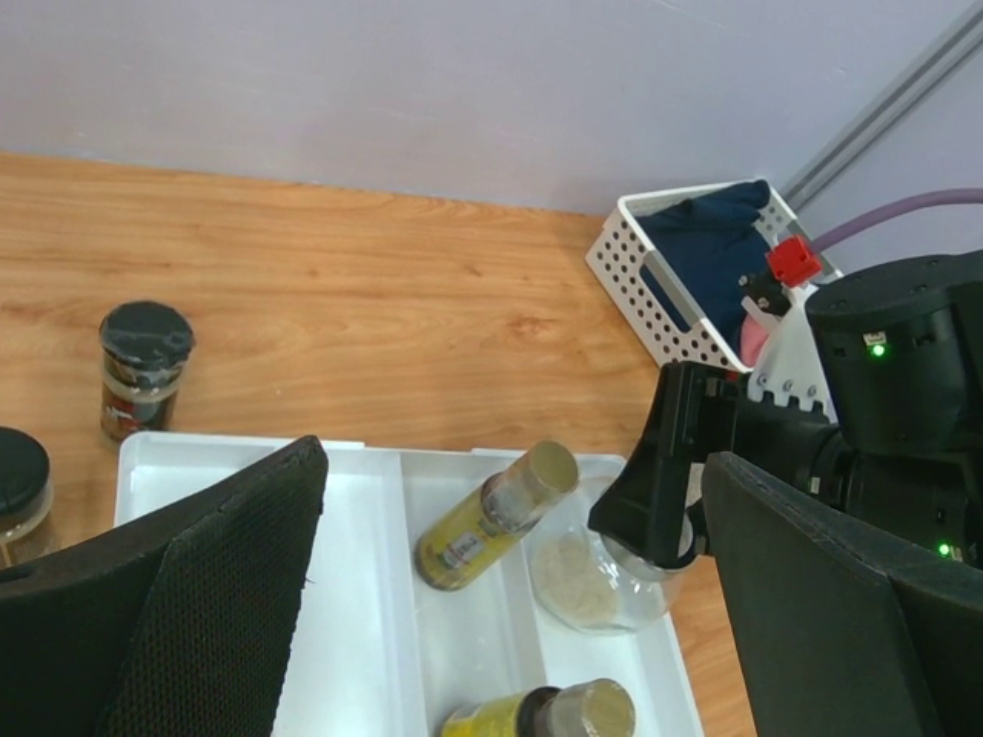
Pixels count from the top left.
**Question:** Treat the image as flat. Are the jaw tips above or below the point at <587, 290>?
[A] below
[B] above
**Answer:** [A]

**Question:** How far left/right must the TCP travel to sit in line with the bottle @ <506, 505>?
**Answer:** Left: 0.8 cm

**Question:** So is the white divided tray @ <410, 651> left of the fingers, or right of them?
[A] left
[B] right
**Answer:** [A]

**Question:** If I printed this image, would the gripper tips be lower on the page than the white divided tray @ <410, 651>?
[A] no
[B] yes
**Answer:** [A]

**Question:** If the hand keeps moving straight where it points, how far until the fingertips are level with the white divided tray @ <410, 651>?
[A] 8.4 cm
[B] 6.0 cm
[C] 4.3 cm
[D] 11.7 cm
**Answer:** [C]

